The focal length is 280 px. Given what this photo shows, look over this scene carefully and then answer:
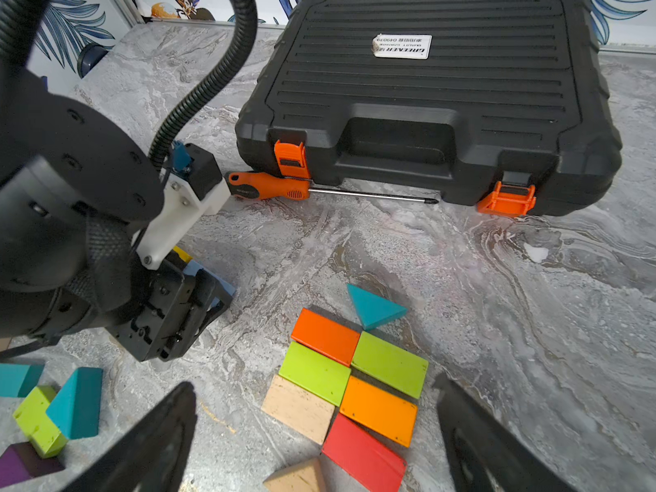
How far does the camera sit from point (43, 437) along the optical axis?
0.249m

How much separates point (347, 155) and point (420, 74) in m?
0.114

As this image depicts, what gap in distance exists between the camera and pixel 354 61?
32.3cm

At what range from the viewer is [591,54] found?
27.7 centimetres

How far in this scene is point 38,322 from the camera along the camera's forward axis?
14.3 cm

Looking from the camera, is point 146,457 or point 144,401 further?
point 144,401

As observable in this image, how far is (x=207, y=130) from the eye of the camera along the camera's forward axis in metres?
0.418

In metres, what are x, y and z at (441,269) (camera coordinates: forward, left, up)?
(0.288, -0.116, -0.022)

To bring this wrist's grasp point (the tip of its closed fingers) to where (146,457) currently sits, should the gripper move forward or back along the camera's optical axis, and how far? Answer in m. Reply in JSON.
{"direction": "back", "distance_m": 0.029}

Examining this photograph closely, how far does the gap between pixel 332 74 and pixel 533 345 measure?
0.327m

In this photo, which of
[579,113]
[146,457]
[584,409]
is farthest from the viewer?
[579,113]

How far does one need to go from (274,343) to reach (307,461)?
0.095 metres

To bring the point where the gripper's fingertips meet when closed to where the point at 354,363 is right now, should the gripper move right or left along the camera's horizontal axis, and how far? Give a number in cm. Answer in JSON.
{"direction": "right", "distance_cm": 2.5}

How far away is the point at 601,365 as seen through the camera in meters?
0.240

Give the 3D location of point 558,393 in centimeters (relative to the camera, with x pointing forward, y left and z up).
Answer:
(23.4, -18.8, -11.2)

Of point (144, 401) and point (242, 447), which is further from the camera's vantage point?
point (144, 401)

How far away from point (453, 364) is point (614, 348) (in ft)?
0.435

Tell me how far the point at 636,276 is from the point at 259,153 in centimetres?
38.9

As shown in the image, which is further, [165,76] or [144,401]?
[165,76]

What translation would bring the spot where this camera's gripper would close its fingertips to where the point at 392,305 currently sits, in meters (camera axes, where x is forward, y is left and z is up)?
(0.154, -0.060, 0.000)

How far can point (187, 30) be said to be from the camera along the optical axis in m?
0.566

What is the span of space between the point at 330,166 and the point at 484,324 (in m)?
0.210

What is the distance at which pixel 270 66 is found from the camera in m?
0.338

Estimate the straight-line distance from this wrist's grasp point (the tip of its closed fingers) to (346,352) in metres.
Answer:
0.162

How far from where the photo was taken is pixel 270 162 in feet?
1.051

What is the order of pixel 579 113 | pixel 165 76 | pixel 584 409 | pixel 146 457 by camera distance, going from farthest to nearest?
pixel 165 76 → pixel 579 113 → pixel 584 409 → pixel 146 457

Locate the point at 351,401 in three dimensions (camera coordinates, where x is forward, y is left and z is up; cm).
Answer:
(23.5, -1.9, -12.2)
